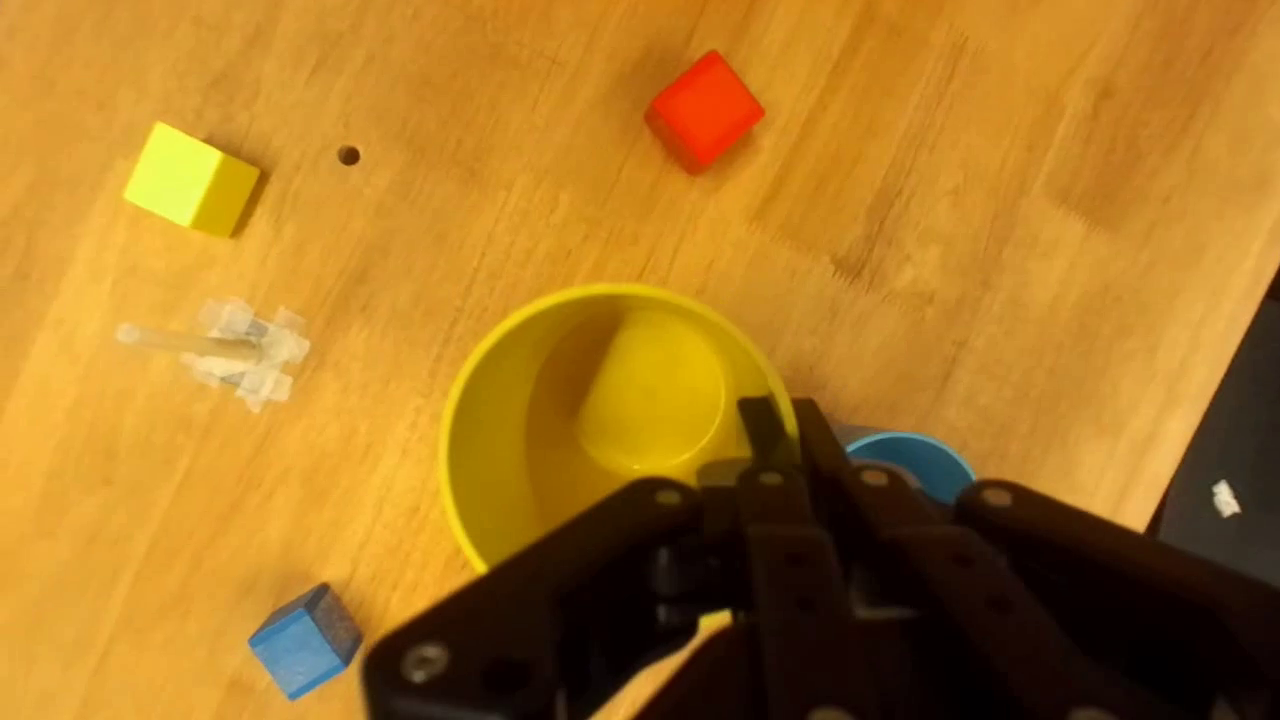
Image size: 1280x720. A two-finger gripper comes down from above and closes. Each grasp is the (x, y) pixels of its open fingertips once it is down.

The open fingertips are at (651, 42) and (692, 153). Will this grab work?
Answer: No

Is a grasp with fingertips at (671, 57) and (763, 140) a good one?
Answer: Yes

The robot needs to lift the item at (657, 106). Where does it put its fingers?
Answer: [[666, 201], [733, 42]]

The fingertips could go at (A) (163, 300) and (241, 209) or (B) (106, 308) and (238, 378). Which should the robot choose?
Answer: B

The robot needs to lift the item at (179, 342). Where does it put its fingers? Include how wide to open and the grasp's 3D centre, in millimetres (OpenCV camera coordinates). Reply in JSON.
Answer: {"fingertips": [[107, 359], [254, 329]], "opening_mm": 52, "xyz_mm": [-168, -7, 267]}

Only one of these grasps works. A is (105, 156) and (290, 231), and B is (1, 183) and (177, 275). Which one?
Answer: A

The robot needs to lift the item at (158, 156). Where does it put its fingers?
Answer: [[114, 144], [287, 228]]

